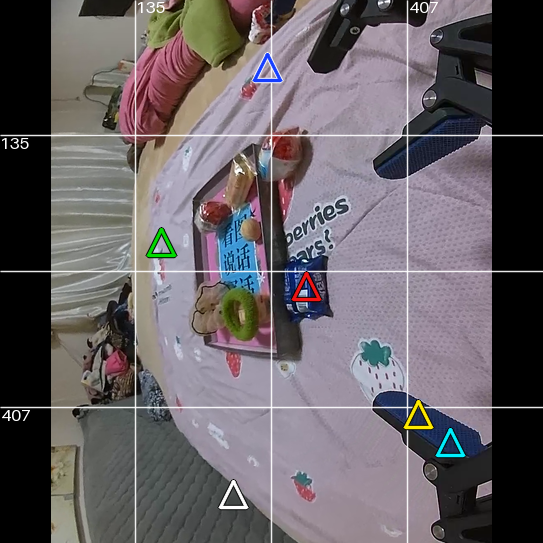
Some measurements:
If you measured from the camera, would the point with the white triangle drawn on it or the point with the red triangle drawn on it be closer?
The nearer one is the point with the red triangle drawn on it.
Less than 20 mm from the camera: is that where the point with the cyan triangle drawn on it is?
No
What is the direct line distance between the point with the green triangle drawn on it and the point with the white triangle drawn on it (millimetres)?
roughly 806 mm
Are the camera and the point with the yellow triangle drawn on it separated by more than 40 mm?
Yes
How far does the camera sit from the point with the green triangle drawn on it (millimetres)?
The point with the green triangle drawn on it sits about 764 mm away.
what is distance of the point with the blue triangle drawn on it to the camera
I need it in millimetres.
350 mm, roughly.
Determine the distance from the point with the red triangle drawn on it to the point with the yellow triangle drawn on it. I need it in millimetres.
About 209 mm.
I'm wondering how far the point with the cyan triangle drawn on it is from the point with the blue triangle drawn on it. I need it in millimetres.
That's roughly 521 mm.
